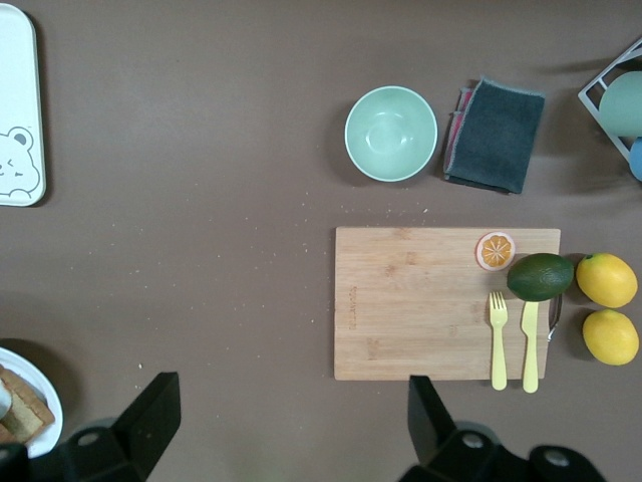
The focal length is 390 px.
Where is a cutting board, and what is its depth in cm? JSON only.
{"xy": [413, 288], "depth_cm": 57.4}
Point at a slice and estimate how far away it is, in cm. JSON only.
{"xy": [496, 248], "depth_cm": 56.0}
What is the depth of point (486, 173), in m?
0.54
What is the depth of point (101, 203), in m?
0.57
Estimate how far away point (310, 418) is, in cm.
62.7
